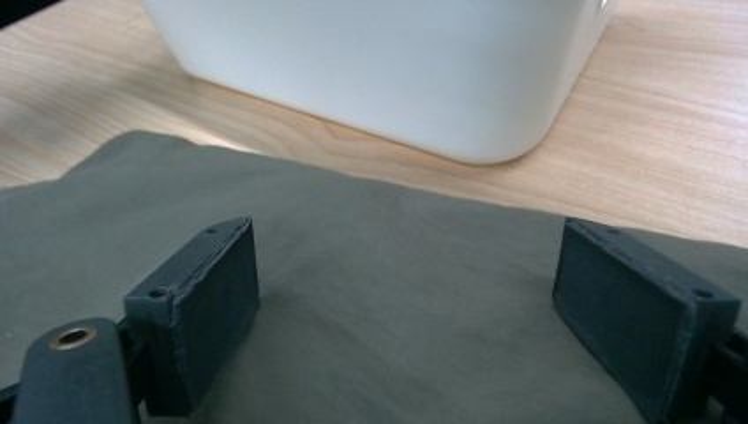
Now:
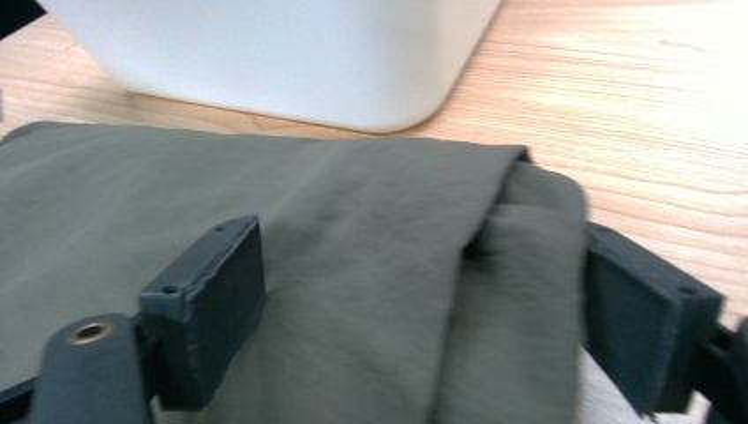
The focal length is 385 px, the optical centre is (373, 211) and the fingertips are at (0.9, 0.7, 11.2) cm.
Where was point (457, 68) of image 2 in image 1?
[560, 103]
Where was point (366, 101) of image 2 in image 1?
[458, 127]
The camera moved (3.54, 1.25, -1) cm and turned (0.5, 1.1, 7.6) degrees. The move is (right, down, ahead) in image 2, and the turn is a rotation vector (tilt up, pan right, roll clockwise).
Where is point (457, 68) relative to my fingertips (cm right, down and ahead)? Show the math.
In image 1: (560, 103)
Lens distortion: small
Without the rotation = (560, 103) rotated by (-0.5, -1.1, -7.6) degrees = (535, 85)
Parallax in x = 535 - 457 = 78 px
Pixels from centre = 535 - 373 = 162 px
Depth = (focal length * move right - pixels from centre * move ahead) / parallax = (385 * 3.54 - 162 * (-1)) / 78 = (1362.9 - (-162)) / 78 = 1524.9 / 78 = 19.6 cm
Right of the camera = (x - centre x) * depth / focal length = (457 - 373) * 19.6 / 385 = 4.3 cm
Down from the camera = (y - centre y) * depth / focal length = (68 - 211) * 19.6 / 385 = -7.3 cm
From the fingertips = (right, down, depth) - fingertips = (4.3, -7.3, 19.6) - (0.9, 0.7, 11.2) = (3.4, -8.0, 8.4) cm
Between the fingers? no
